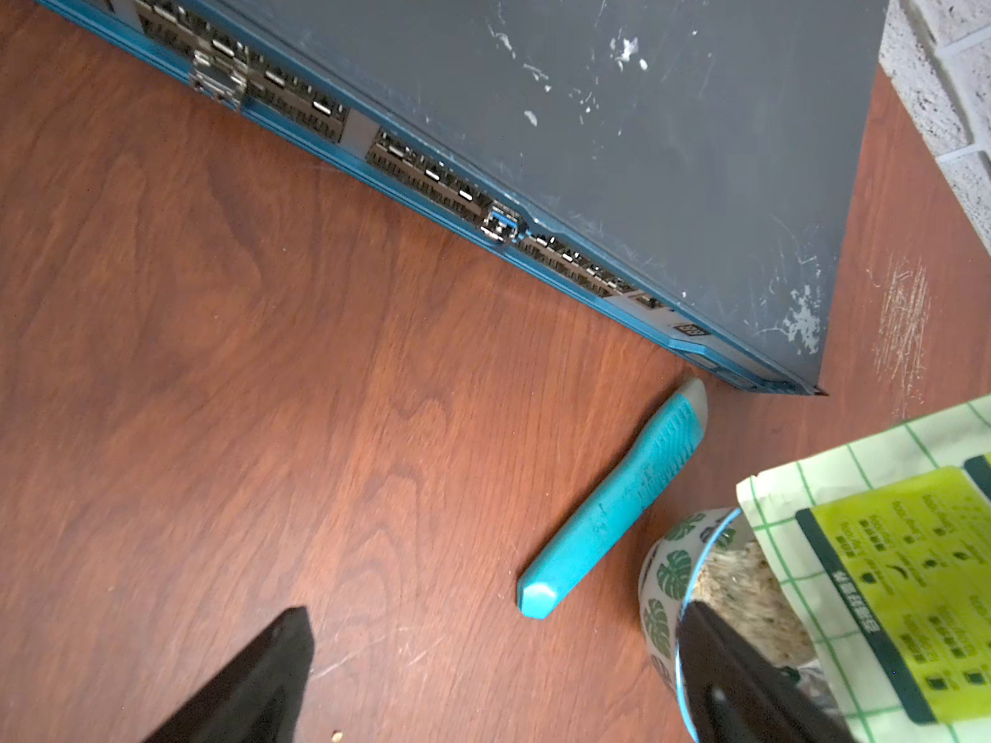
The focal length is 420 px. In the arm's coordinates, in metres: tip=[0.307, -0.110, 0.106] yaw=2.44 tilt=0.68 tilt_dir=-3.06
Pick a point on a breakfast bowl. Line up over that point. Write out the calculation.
Breakfast bowl: at (664, 579)
Spot straight below the gripper: (390, 507)
Error right in the image ≈ 0.128 m
Error up in the image ≈ -0.043 m
Image right, in the arm's axes = (cos(yaw), sin(yaw)) = (cos(2.44), sin(2.44)) = (-0.764, 0.645)
Image up, in the arm's axes = (-sin(yaw), cos(yaw)) = (-0.645, -0.764)
Move = error right * image right + error up * image up = 0.128 * (-0.764, 0.645) + (-0.043) * (-0.645, -0.764) = (-0.070, 0.115) m
New position = tip + move = (0.307, -0.110) + (-0.070, 0.115) = (0.237, 0.005) m
Length of the move = sqrt((-0.070)^2 + 0.115^2) = 0.135 m
Lined up already (within 0.02 m)? 0.135 >= 0.02, so no
